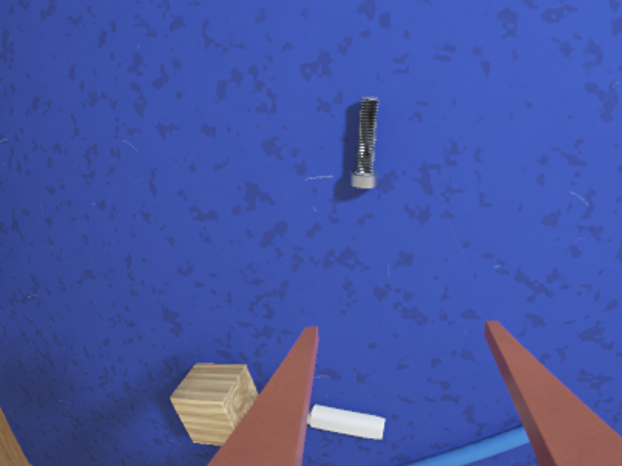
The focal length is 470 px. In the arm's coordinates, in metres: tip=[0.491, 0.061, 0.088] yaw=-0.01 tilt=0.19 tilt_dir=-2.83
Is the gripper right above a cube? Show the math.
Cube: at (213, 400)
Spot straight below the gripper: (421, 222)
Error right in the image ≈ -0.102 m
Error up in the image ≈ -0.094 m
Image right, in the arm's axes = (cos(yaw), sin(yaw)) = (cos(-0.01), sin(-0.01)) = (1.000, -0.010)
Image up, in the arm's axes = (-sin(yaw), cos(yaw)) = (0.010, 1.000)
Move = error right × image right + error up × image up = -0.102 × (1.000, -0.010) + (-0.094) × (0.010, 1.000) = (-0.103, -0.093) m
Goal = tip + move = (0.491, 0.061) + (-0.103, -0.093) = (0.388, -0.032) m
Length of the move = √((-0.103)² + (-0.093)²) = 0.139 m
Lined up (within 0.02 m)? 0.139 ≥ 0.02, so no
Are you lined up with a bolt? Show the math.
Bolt: at (366, 145)
Spot straight below the gripper: (421, 222)
Error right in the image ≈ -0.022 m
Error up in the image ≈ 0.037 m
Image right, in the arm's axes = (cos(yaw), sin(yaw)) = (cos(-0.01), sin(-0.01)) = (1.000, -0.010)
Image up, in the arm's axes = (-sin(yaw), cos(yaw)) = (0.010, 1.000)
Move = error right × image right + error up × image up = -0.022 × (1.000, -0.010) + 0.037 × (0.010, 1.000) = (-0.022, 0.037) m
Goal = tip + move = (0.491, 0.061) + (-0.022, 0.037) = (0.469, 0.098) m
Length of the move = √((-0.022)² + 0.037²) = 0.043 m
Lined up (within 0.02 m)? 0.043 ≥ 0.02, so no
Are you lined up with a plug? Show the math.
Plug: at (346, 422)
Spot straight below the gripper: (421, 222)
Error right in the image ≈ -0.036 m
Error up in the image ≈ -0.119 m
Image right, in the arm's axes = (cos(yaw), sin(yaw)) = (cos(-0.01), sin(-0.01)) = (1.000, -0.010)
Image up, in the arm's axes = (-sin(yaw), cos(yaw)) = (0.010, 1.000)
Move = error right × image right + error up × image up = -0.036 × (1.000, -0.010) + (-0.119) × (0.010, 1.000) = (-0.037, -0.119) m
Goal = tip + move = (0.491, 0.061) + (-0.037, -0.119) = (0.454, -0.058) m
Length of the move = √((-0.037)² + (-0.119)²) = 0.125 m
Lined up (within 0.02 m)? 0.125 ≥ 0.02, so no
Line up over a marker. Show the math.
Marker: at (449, 459)
Spot straight below the gripper: (421, 222)
Error right in the image ≈ 0.024 m
Error up in the image ≈ -0.145 m
Image right, in the arm's axes = (cos(yaw), sin(yaw)) = (cos(-0.01), sin(-0.01)) = (1.000, -0.010)
Image up, in the arm's axes = (-sin(yaw), cos(yaw)) = (0.010, 1.000)
Move = error right × image right + error up × image up = 0.024 × (1.000, -0.010) + (-0.145) × (0.010, 1.000) = (0.023, -0.145) m
Goal = tip + move = (0.491, 0.061) + (0.023, -0.145) = (0.514, -0.084) m
Length of the move = √(0.023² + (-0.145)²) = 0.147 m
Lined up already (within 0.02 m)? 0.147 ≥ 0.02, so no
